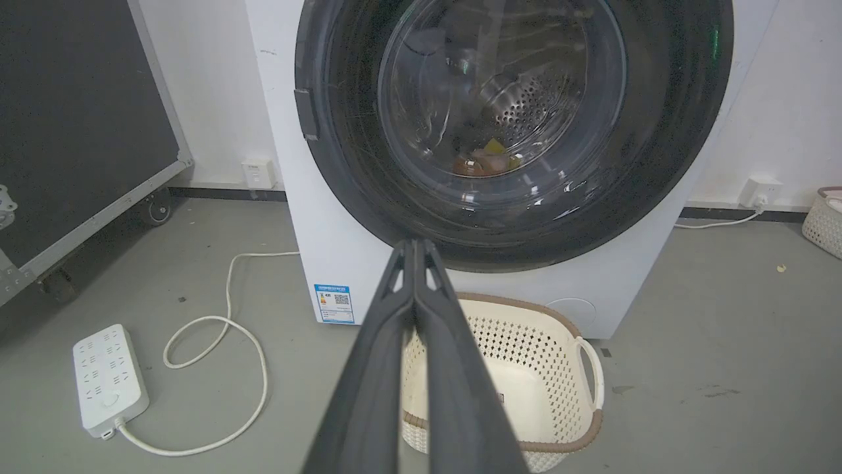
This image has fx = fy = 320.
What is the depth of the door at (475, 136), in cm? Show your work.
Real size ≈ 47.5 cm
Opposite edges: (315, 136), (708, 136)
Size in the image = 708 − 315 = 393 px
Distance = focal length × real size ÷ size in the image = 320 × 47.5 ÷ 393 = 38.7 cm
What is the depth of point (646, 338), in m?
0.686
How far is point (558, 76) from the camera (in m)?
0.406
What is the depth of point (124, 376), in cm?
57.8
